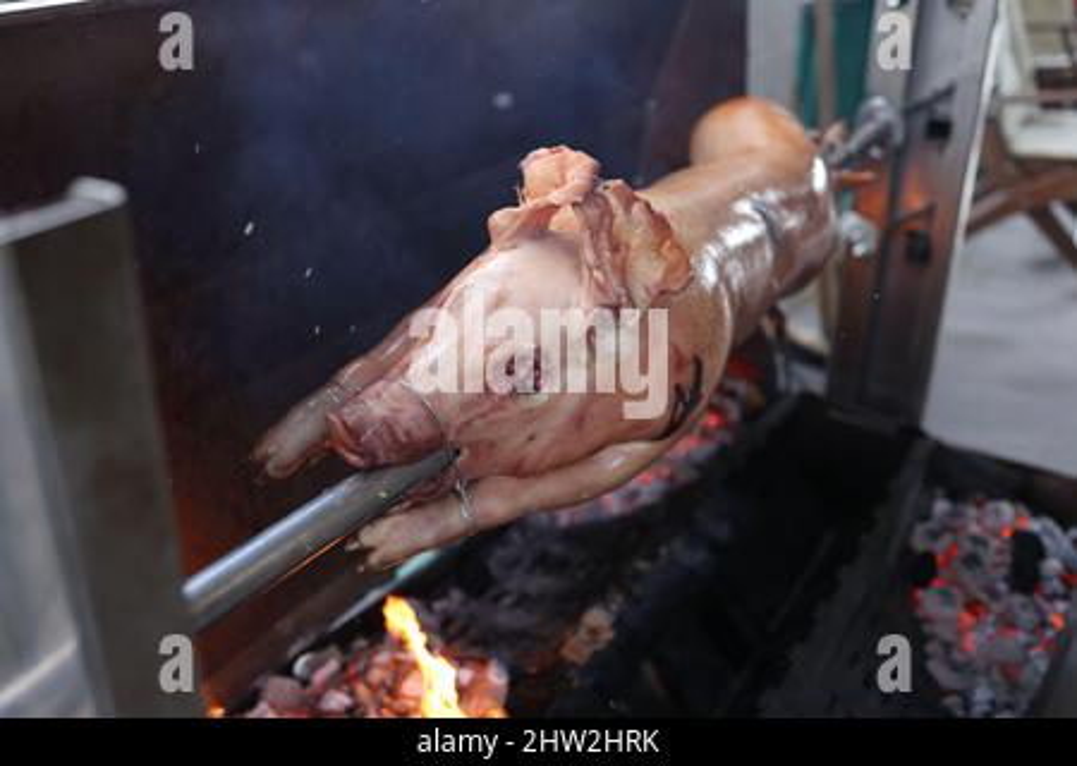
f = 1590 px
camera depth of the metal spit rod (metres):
1.26
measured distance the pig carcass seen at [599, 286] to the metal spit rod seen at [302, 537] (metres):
0.37
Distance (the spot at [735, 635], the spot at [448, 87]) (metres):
0.82
